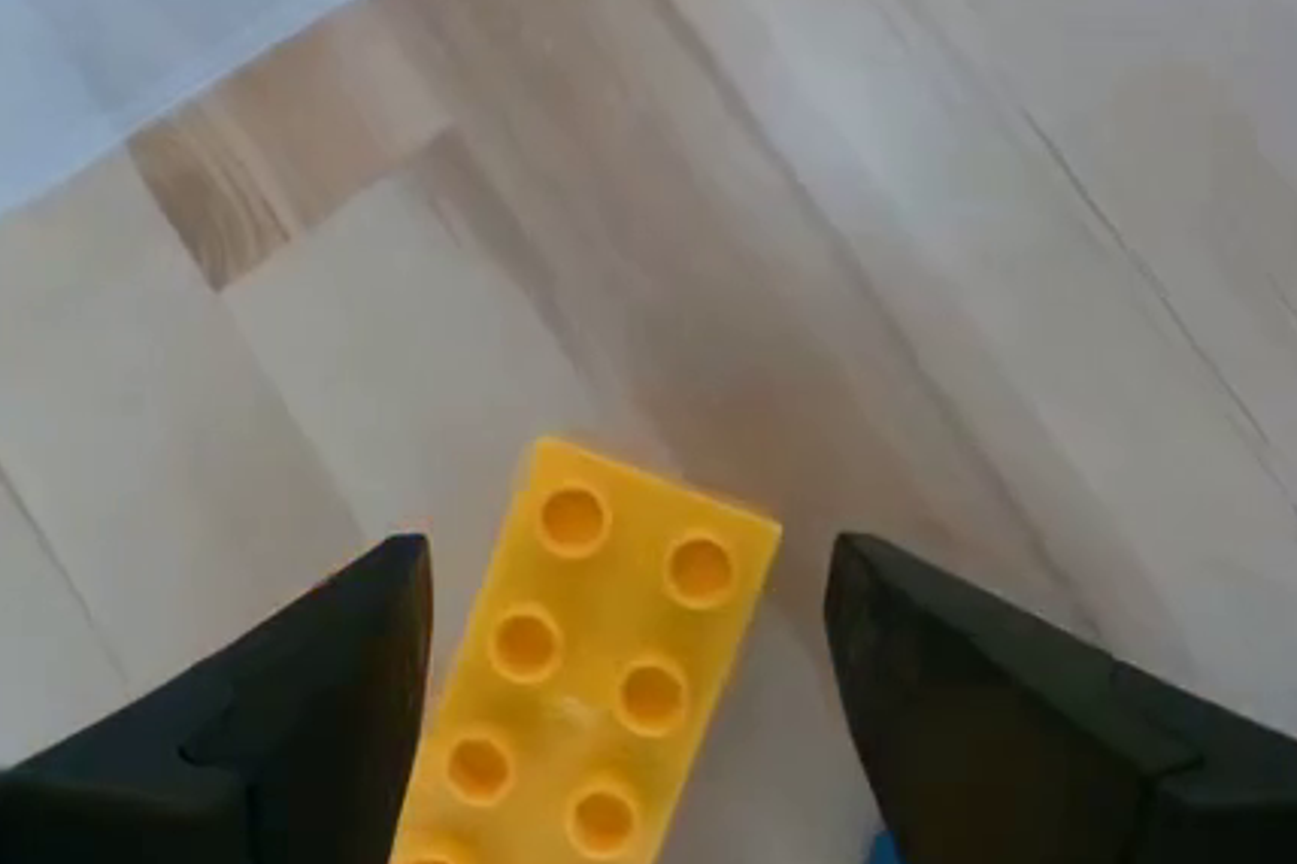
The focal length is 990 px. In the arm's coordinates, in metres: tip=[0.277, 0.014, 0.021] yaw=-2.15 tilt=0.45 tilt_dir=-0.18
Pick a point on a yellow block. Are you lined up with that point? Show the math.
Yellow block: pixel (577, 710)
Where the gripper would land: (645, 566)
Gap right in the picture ≈ -0.009 m
Gap up in the picture ≈ -0.018 m
Picture right, in the arm's axes = (cos(yaw), sin(yaw)) = (cos(-2.15), sin(-2.15)) = (-0.547, -0.837)
Picture up, in the arm's axes = (-sin(yaw), cos(yaw)) = (0.837, -0.547)
Move = gap right × picture right + gap up × picture up = -0.009 × (-0.547, -0.837) + (-0.018) × (0.837, -0.547) = (-0.010, 0.017) m
New position = tip + move = (0.277, 0.014) + (-0.010, 0.017) = (0.267, 0.031) m
Length of the move = √((-0.010)² + 0.017²) = 0.01972 m
Lined up (within 0.02 m)? 0.01972 < 0.02, so yes
